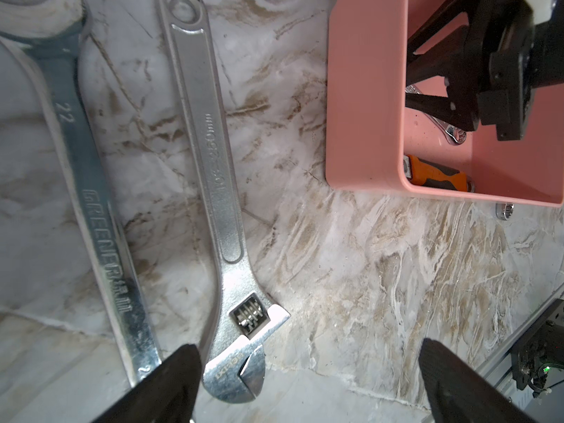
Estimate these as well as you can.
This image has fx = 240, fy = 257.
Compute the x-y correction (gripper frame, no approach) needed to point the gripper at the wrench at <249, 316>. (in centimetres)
To center the wrench at <249, 316> on the tool axis, the gripper moves 4.1 cm to the left and 3.7 cm down.
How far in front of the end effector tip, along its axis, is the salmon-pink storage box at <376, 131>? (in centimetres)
The salmon-pink storage box at <376, 131> is 8.1 cm ahead.
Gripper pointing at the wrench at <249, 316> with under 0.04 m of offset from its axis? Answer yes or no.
no
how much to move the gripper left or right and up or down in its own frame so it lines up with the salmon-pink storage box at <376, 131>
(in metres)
To center the salmon-pink storage box at <376, 131> on the tool axis, the gripper moves 0.038 m to the right and 0.068 m up.
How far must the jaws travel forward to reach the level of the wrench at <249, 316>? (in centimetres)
Still 5.1 cm.
